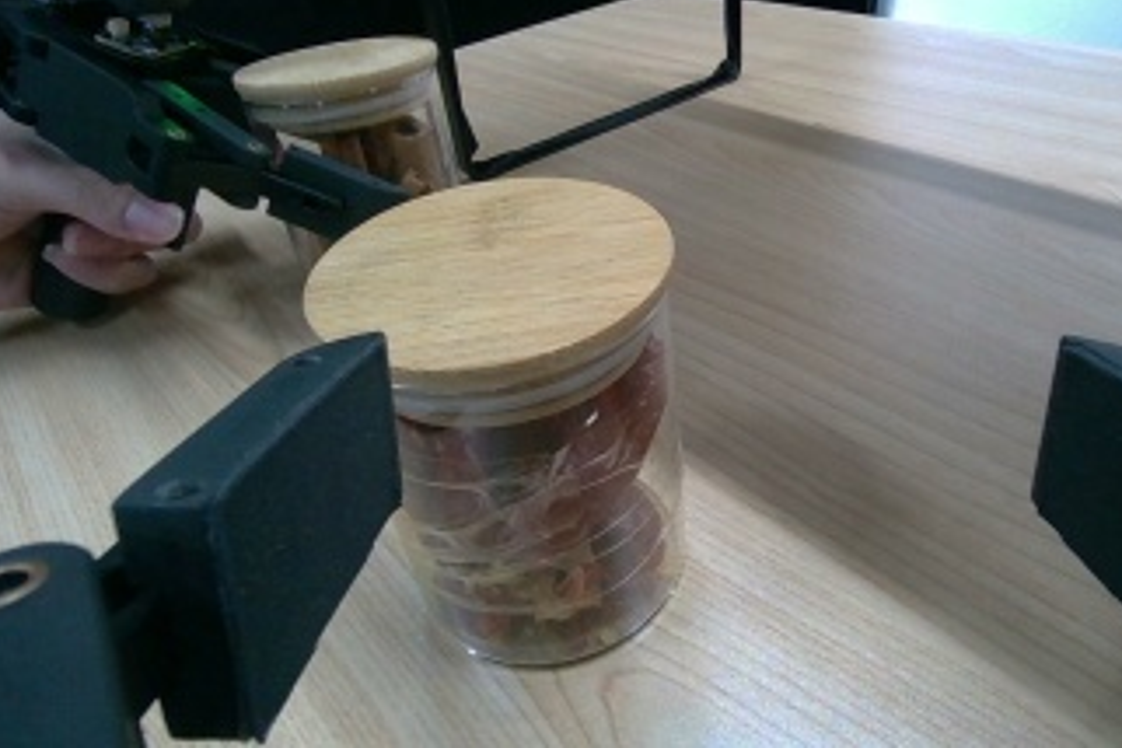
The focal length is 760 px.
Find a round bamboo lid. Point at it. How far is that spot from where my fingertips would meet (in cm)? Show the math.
Where the fingertips would meet: at (708, 386), depth ≈ 11.2 cm
Round bamboo lid: at (505, 274), depth ≈ 13.4 cm
Forward = object depth − fingertip depth = 13.4 − 11.2 = 2.2 cm
Right of the fingertips ≈ -3.4 cm
Down from the fingertips ≈ -1.8 cm
Straight-line distance = √(forward² + right² + down²) = √(2.2² + (-3.4)² + (-1.8)²) = 4.4 cm
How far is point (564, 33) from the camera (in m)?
0.602
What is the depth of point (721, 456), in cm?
21.2
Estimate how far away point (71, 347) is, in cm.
28.4
